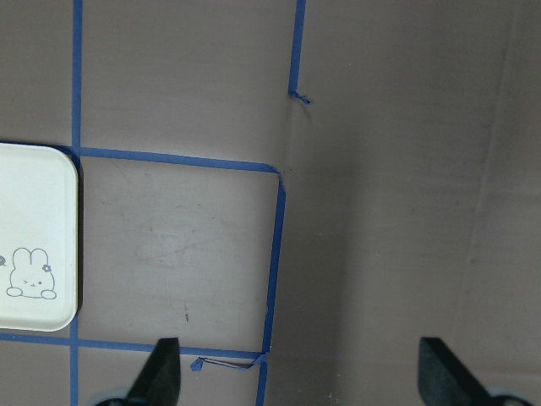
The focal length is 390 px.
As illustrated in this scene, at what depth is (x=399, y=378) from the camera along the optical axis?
0.513 m

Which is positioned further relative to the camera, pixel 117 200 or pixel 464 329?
pixel 464 329

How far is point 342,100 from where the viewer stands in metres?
0.447

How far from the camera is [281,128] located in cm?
45.0

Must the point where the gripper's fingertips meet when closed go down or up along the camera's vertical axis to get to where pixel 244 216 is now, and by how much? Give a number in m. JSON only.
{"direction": "up", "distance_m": 0.041}

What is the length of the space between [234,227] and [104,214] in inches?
6.07

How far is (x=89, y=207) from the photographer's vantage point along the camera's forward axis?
460 millimetres

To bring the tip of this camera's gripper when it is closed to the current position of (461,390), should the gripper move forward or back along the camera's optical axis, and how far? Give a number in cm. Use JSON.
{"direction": "back", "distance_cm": 4.8}

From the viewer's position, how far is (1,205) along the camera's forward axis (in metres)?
0.454

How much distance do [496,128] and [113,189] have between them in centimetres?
45.5

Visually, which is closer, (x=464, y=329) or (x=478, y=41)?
(x=478, y=41)

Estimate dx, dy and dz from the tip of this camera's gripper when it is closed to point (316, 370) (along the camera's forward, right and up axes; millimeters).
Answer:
(347, 43, -160)

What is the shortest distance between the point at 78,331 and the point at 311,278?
29.9 cm

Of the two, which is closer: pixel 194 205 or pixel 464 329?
pixel 194 205

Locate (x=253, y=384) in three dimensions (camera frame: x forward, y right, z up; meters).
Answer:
(0.508, -0.027, -0.236)

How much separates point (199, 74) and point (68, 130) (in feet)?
0.529

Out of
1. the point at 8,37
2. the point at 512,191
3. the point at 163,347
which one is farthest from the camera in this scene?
the point at 512,191

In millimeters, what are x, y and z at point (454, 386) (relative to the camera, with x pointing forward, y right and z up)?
(117, 54, -55)

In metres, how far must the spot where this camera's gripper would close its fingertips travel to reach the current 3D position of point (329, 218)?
0.318

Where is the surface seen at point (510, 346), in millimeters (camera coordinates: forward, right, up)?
(510, 310, -189)

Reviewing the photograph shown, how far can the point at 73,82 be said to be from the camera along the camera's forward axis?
434 mm

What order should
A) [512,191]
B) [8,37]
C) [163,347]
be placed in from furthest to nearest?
[512,191], [8,37], [163,347]

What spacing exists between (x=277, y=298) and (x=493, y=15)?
0.411 meters

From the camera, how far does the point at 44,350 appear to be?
491mm

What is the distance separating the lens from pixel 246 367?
1.650 ft

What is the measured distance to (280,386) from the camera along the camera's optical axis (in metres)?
0.510

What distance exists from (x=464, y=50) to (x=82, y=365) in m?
0.599
